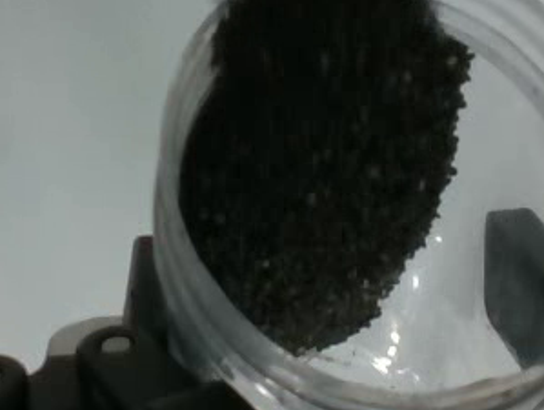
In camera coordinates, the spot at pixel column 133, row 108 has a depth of 110.4 cm.
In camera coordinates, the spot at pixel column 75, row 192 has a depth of 111.1 cm.
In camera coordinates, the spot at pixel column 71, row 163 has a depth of 110.7 cm.
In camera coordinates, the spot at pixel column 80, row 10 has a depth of 108.9 cm.
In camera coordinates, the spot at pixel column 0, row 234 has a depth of 111.6 cm.
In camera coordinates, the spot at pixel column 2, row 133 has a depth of 110.2 cm.
